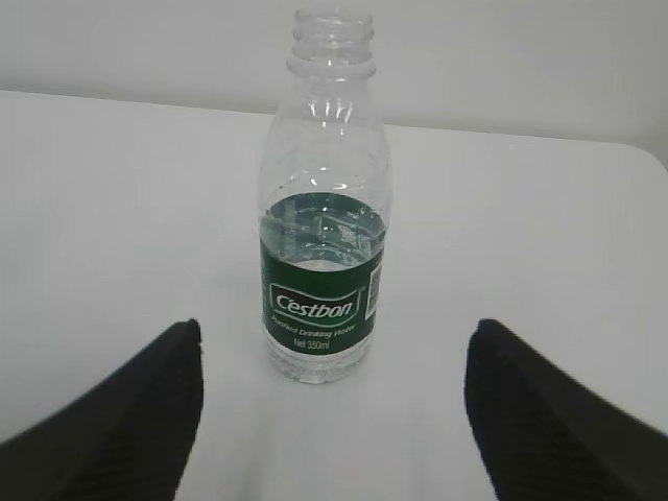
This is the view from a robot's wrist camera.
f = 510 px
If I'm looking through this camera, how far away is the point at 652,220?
I'd estimate 403 mm.
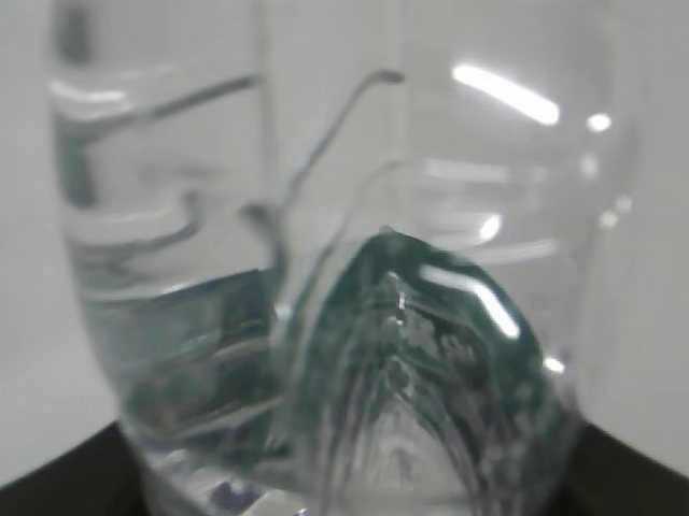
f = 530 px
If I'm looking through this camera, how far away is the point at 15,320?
I'd estimate 285 mm.
